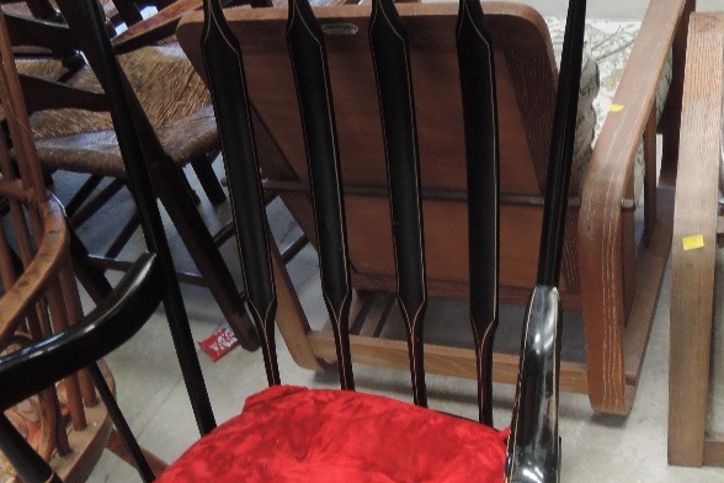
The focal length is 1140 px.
Give the depth of the black chair arm near <533, 439> relative to the camera. Roughly is fine. Write numbers in words.
=> three feet
From the camera, how far is the wooden furniture leg near <693, 249>? Roughly is fine. Write numbers in words.
=> five feet
Depth of the wooden chair arm near <618, 192> from the viewer? Roughly is fine. Write numbers in words.
=> five feet
Let me know whether the wooden furniture leg near <693, 249> exceeds 0.3 feet in width.
=> nope
